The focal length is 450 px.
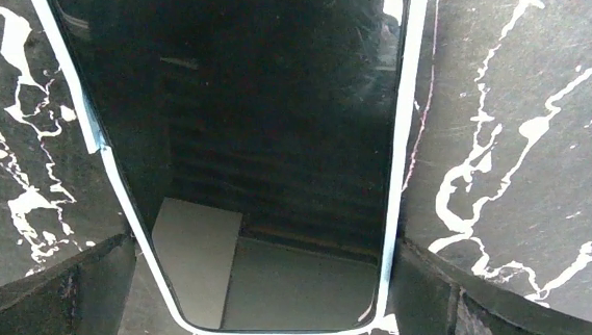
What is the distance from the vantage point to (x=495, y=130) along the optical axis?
4.78 inches

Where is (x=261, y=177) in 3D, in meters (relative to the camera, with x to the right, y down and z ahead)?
(-0.010, 0.003, 0.131)

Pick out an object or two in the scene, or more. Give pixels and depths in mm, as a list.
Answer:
- phone (256,95): 114 mm

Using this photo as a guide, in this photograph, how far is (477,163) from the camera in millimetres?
129

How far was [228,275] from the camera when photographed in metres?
0.155

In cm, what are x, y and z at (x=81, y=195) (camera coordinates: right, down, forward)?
(-6.6, 0.8, 13.5)

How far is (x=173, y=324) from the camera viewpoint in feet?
0.596

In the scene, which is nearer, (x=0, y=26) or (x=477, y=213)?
(x=0, y=26)

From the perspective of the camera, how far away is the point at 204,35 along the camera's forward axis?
104 mm

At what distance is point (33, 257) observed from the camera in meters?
0.154

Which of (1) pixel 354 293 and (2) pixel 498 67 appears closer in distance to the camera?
(2) pixel 498 67

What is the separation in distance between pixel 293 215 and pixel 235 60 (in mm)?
53

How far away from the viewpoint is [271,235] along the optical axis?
14.5cm

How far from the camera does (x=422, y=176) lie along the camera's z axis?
13.2cm

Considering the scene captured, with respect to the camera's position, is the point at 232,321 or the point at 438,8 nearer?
the point at 438,8

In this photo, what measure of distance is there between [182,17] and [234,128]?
0.031 meters

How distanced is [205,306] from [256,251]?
3.5 centimetres

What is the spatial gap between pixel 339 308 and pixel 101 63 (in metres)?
0.117
